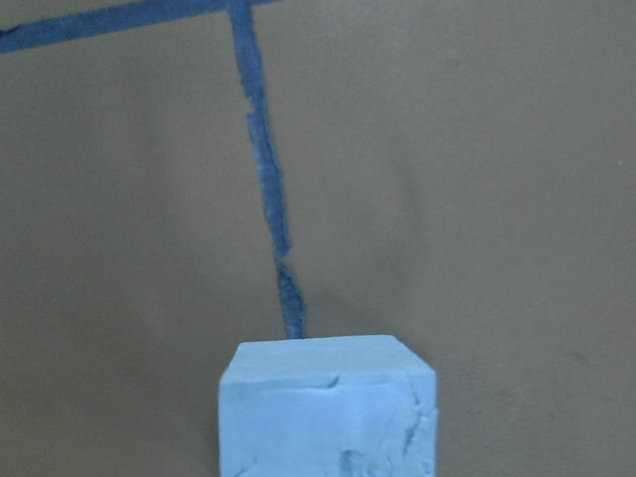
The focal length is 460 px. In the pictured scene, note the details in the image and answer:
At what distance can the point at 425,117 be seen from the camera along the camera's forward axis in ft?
0.609

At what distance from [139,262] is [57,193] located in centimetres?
4.3

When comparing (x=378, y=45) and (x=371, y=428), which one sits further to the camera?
(x=378, y=45)

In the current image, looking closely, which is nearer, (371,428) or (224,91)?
(371,428)

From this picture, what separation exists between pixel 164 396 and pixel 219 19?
0.151 m

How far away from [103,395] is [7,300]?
0.053 meters

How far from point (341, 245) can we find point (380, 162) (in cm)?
3.7

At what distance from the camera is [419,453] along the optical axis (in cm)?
12.3

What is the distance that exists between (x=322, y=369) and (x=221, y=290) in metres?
0.070

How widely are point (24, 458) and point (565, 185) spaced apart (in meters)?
0.241

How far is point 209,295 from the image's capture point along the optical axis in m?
0.183

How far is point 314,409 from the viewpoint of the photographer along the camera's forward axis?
12.1 cm

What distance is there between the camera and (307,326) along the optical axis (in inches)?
7.23

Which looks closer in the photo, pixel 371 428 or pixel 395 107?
pixel 371 428

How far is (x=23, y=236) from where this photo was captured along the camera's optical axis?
18.3 centimetres

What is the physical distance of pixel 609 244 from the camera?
0.610 ft

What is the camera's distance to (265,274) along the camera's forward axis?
0.184 metres

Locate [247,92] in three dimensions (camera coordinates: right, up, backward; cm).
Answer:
(-2.8, 5.9, -18.5)

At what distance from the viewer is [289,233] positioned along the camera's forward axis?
0.184 m

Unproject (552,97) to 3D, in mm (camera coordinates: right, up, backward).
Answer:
(94, 58, -186)

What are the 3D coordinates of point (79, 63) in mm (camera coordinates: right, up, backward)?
(-95, 71, -184)
